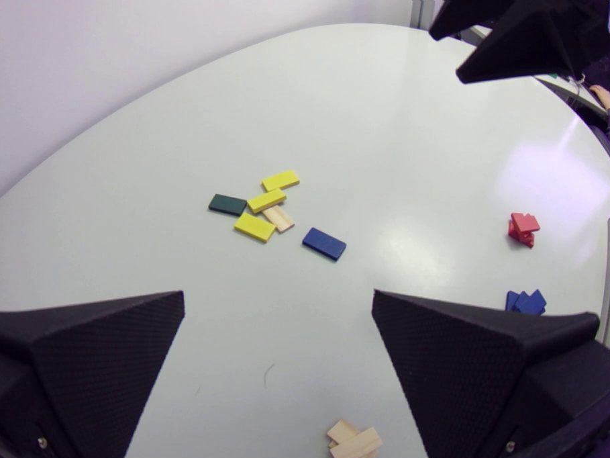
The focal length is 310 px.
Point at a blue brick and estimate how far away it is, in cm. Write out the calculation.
Pixel: (325, 243)
Edge pixels: (306, 234), (342, 253)
Apparent size = sqrt((342 - 306)^2 + (253 - 234)^2) = 41 px
Real size ≈ 4.2 cm
Distance = focal length * real size / apparent size = 310 * 4.2 / 41 = 31.8 cm
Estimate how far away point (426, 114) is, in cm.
45.5
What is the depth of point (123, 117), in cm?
51.0
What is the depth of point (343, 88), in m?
0.512
